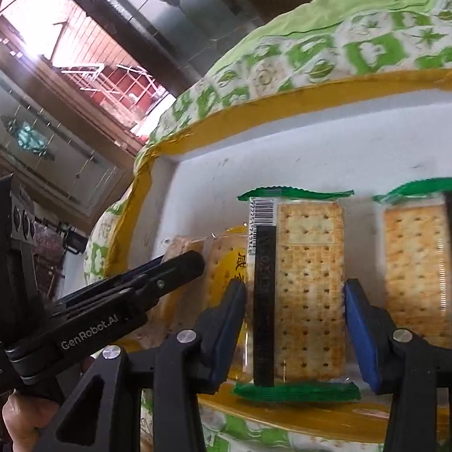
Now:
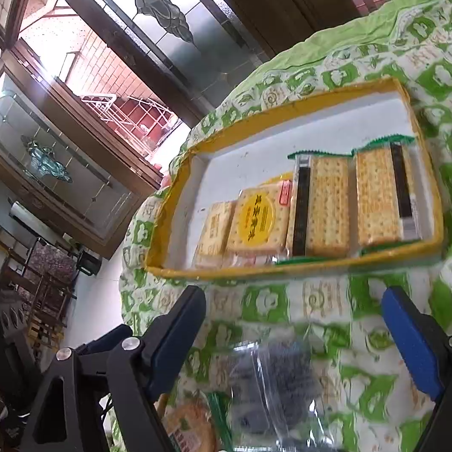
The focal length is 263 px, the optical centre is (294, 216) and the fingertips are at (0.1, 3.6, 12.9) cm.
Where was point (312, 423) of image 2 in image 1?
out of view
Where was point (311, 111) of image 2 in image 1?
[328, 105]
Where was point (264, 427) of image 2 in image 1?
out of view
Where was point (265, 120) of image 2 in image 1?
[252, 114]
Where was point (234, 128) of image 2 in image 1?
[206, 124]
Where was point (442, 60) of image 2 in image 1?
out of view
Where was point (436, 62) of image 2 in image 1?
out of view
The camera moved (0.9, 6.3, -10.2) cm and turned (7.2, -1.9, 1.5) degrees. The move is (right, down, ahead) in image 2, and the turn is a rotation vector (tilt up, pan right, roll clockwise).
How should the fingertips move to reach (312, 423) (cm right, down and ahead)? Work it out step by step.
Match in image 1: out of view, so can't triangulate
Estimated depth ≈ 13.1 cm
Right of the camera ≈ 1.2 cm
Down from the camera ≈ 13.4 cm
Offset = (right, down, depth) - fingertips = (1.2, 13.4, 13.1) - (0.1, 3.6, 12.9) = (1.1, 9.8, 0.2) cm
Is that point where the fingertips would close? no
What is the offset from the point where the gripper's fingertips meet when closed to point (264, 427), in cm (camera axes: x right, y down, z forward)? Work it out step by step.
Match in image 1: out of view, so can't triangulate
Estimated depth ≈ 13.2 cm
Right of the camera ≈ -2.0 cm
Down from the camera ≈ 14.0 cm
Offset = (right, down, depth) - fingertips = (-2.0, 14.0, 13.2) - (0.1, 3.6, 12.9) = (-2.1, 10.4, 0.3) cm
Is that point where the fingertips would close? no
